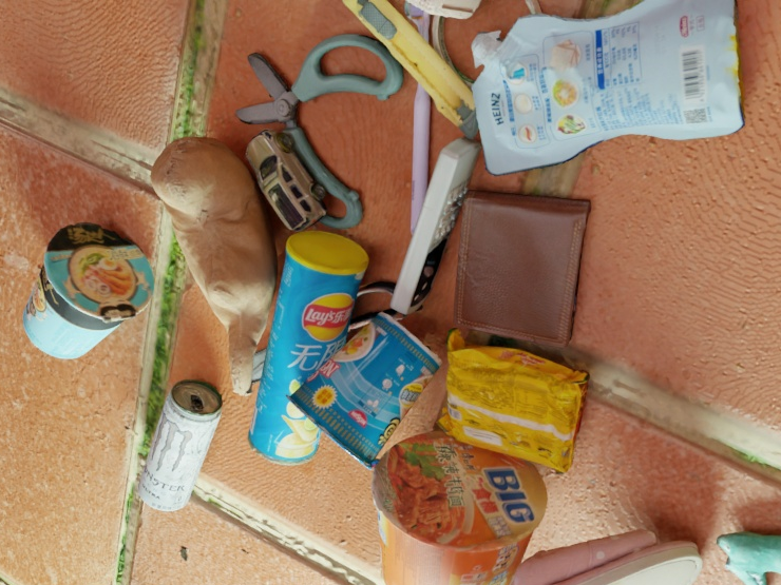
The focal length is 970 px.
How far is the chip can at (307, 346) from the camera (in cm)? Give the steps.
Edges: (332, 232), (270, 460)
Real size across the line of sight ~ 21.3 cm
Apparent size = sqrt((332 - 270)**2 + (460 - 232)**2) = 236 px
Depth = focal length * real size / apparent size = 970 * 21.3 / 236 = 87.5 cm
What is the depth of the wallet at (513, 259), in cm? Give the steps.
Edges: (528, 195), (508, 337)
Real size across the line of sight ~ 11.7 cm
Apparent size = sqrt((528 - 508)**2 + (337 - 195)**2) = 143 px
Depth = focal length * real size / apparent size = 970 * 11.7 / 143 = 79.4 cm
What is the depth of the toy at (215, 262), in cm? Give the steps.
Edges: (159, 156), (251, 388)
Real size across the line of sight ~ 21.9 cm
Apparent size = sqrt((251 - 159)**2 + (388 - 156)**2) = 250 px
Depth = focal length * real size / apparent size = 970 * 21.9 / 250 = 85.0 cm
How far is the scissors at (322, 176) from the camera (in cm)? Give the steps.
Edges: (340, 34), (340, 229)
Real size across the line of sight ~ 16.4 cm
Apparent size = 229 - 34 = 195 px
Depth = focal length * real size / apparent size = 970 * 16.4 / 195 = 81.6 cm
